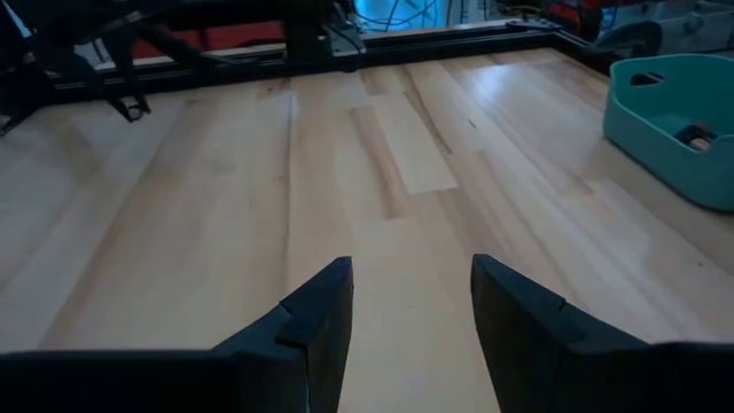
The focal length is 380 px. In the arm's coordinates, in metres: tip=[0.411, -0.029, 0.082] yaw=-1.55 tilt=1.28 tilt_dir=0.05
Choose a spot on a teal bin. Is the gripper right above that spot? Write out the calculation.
Teal bin: at (671, 91)
Spot straight below the gripper: below the image
Gap right in the image ≈ 0.259 m
Gap up in the image ≈ 0.261 m
Image right, in the arm's axes = (cos(yaw), sin(yaw)) = (cos(-1.55), sin(-1.55)) = (0.021, -1.000)
Image up, in the arm's axes = (-sin(yaw), cos(yaw)) = (1.000, 0.021)
Move = gap right × image right + gap up × image up = 0.259 × (0.021, -1.000) + 0.261 × (1.000, 0.021) = (0.266, -0.254) m
Goal = tip + move = (0.411, -0.029) + (0.266, -0.254) = (0.677, -0.283) m
Distance to move = √(0.266² + (-0.254)²) = 0.368 m
Lined up (within 0.02 m)? 0.368 ≥ 0.02, so no
